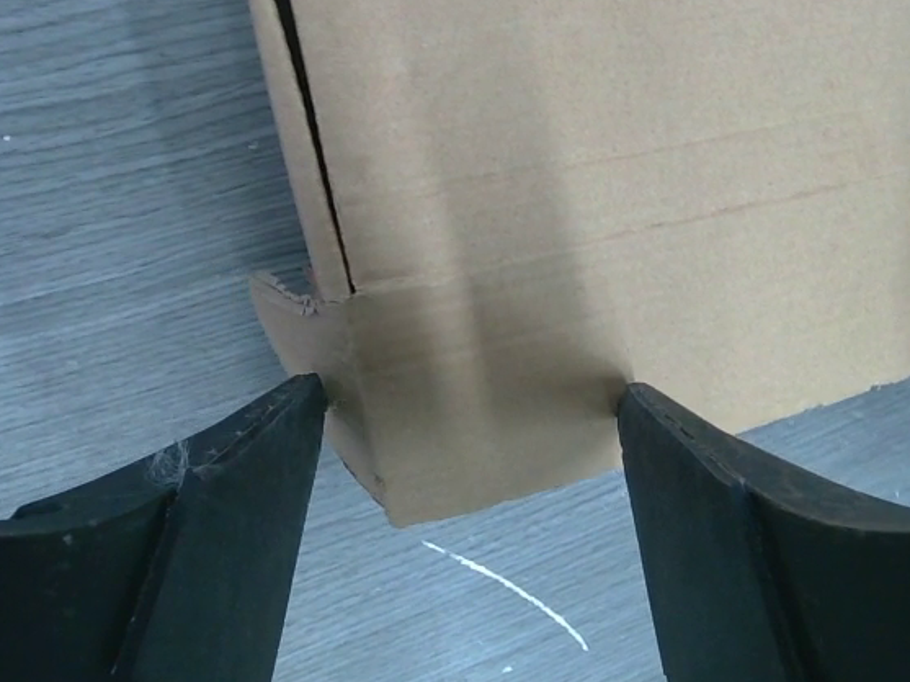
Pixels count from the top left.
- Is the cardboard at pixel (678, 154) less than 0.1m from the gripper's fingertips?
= yes
